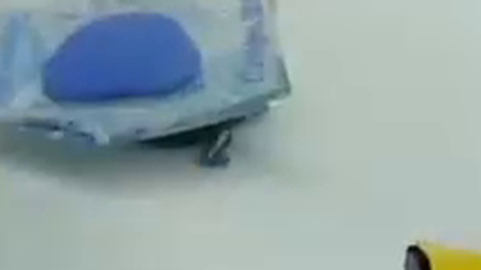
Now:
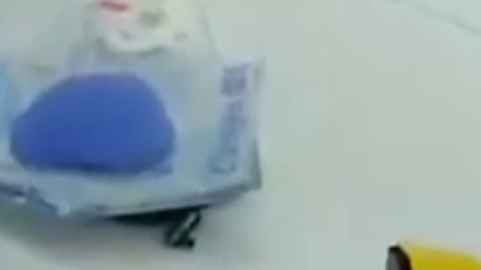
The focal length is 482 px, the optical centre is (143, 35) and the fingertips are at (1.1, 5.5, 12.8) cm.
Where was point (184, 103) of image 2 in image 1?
[206, 31]
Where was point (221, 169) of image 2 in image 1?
[251, 79]
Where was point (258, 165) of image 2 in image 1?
[285, 74]
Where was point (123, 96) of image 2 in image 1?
[147, 30]
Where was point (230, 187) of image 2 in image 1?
[261, 95]
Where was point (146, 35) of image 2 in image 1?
out of view
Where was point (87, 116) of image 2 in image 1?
[115, 51]
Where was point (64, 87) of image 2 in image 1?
[89, 28]
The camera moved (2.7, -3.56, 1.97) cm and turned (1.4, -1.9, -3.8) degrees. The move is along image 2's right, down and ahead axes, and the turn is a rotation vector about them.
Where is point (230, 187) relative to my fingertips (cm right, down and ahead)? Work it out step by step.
In image 1: (261, 95)
Lens distortion: too large to triangulate
Depth ≈ 24.3 cm
Right of the camera ≈ 4.6 cm
Down from the camera ≈ 8.0 cm
From the fingertips = (right, down, depth) - fingertips = (4.6, 8.0, 24.3) - (1.1, 5.5, 12.8) = (3.5, 2.5, 11.5) cm
Would closing now pinch that exact spot? no
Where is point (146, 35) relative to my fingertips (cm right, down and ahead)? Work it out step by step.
In image 1: out of view, so can't triangulate
Depth ≈ 39.0 cm
Right of the camera = (x - centre x) × depth / focal length = (146 - 143) × 39.0 / 482 = 0.2 cm
Down from the camera = (y - centre y) × depth / focal length = (35 - 35) × 39.0 / 482 = 0.0 cm
From the fingertips = (right, down, depth) - fingertips = (0.2, 0.0, 39.0) - (1.1, 5.5, 12.8) = (-0.9, -5.5, 26.2) cm
Would closing now pinch that exact spot? no
